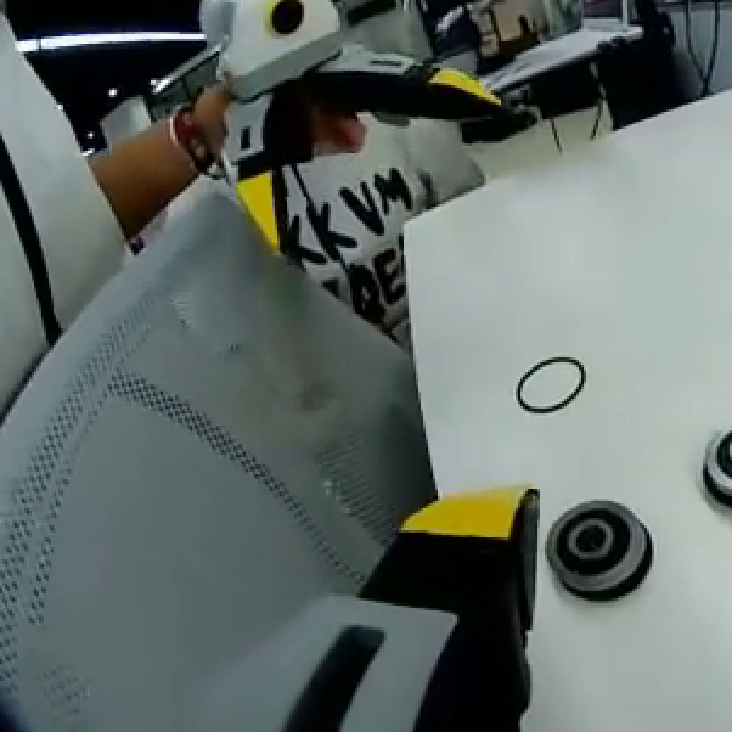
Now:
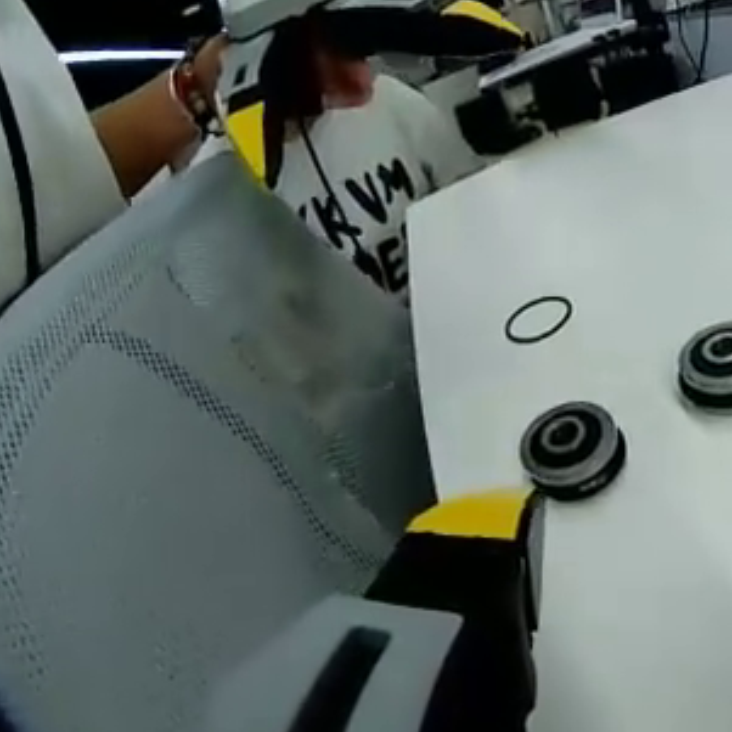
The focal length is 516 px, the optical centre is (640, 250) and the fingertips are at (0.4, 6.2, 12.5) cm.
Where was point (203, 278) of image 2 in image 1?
[211, 319]
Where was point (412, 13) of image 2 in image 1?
[401, 79]
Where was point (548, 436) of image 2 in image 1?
[574, 540]
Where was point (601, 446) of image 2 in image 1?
[630, 554]
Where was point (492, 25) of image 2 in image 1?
[477, 95]
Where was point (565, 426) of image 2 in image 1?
[591, 530]
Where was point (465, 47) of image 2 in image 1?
[453, 112]
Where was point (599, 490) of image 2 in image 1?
[625, 592]
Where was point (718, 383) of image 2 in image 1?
out of view
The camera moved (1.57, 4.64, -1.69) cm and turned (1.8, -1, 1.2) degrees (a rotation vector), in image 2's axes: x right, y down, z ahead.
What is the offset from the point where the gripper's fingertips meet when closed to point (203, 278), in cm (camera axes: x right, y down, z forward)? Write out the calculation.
In image 1: (211, 319)
Lens distortion: too large to triangulate
Depth ≈ 20.6 cm
Right of the camera ≈ -23.9 cm
Down from the camera ≈ 1.6 cm
Offset = (right, down, depth) - fingertips = (-23.9, 1.6, 20.6) - (0.4, 6.2, 12.5) = (-24.3, -4.6, 8.1) cm
If I closed now, would that point be between the fingertips? no
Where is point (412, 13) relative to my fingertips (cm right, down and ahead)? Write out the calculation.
In image 1: (401, 79)
Lens distortion: too large to triangulate
Depth ≈ 23.1 cm
Right of the camera ≈ -12.0 cm
Down from the camera ≈ -12.4 cm
Offset = (right, down, depth) - fingertips = (-12.0, -12.4, 23.1) - (0.4, 6.2, 12.5) = (-12.4, -18.6, 10.6) cm
If I closed now, would that point be between the fingertips? no
